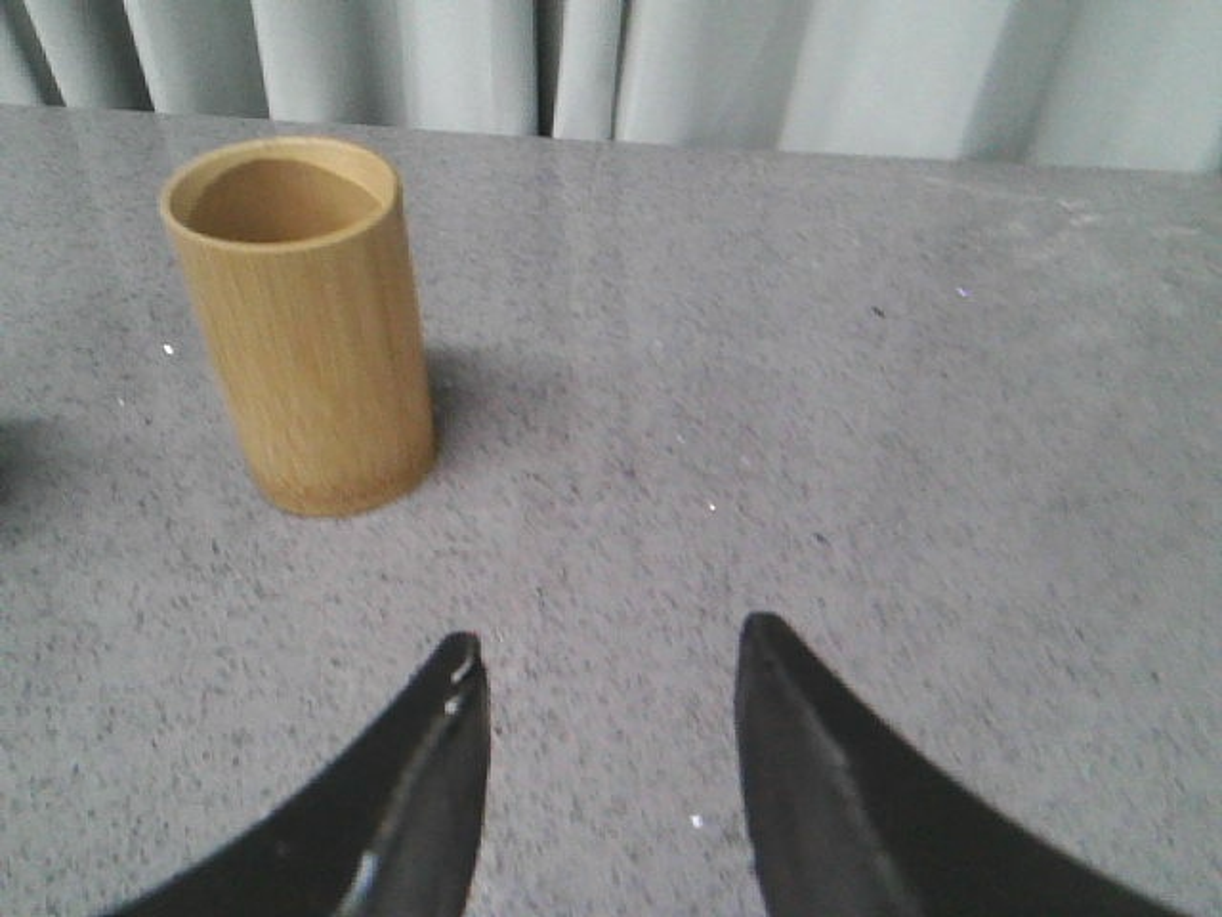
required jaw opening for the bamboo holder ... 7.2 cm
